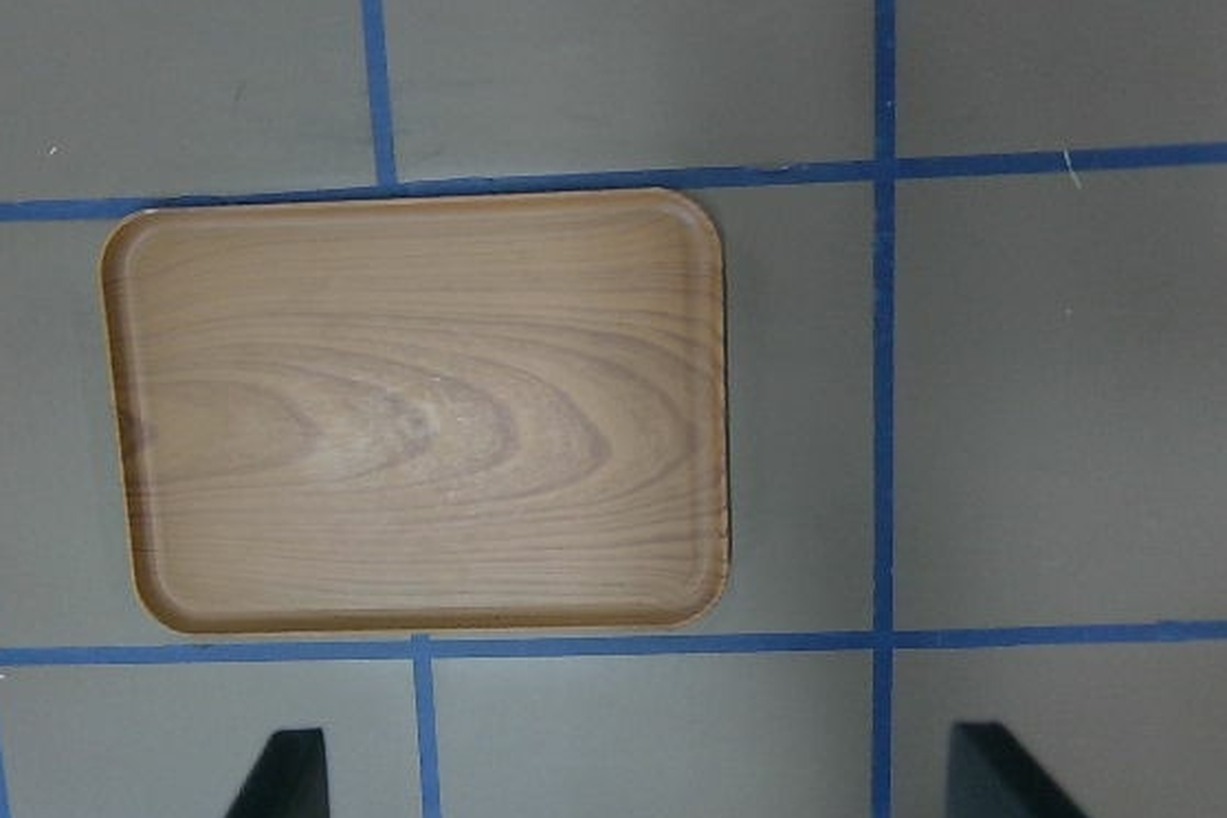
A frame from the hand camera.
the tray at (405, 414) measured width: 22.3 centimeters
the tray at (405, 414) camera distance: 52.5 centimeters
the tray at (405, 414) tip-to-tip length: 31.3 centimeters
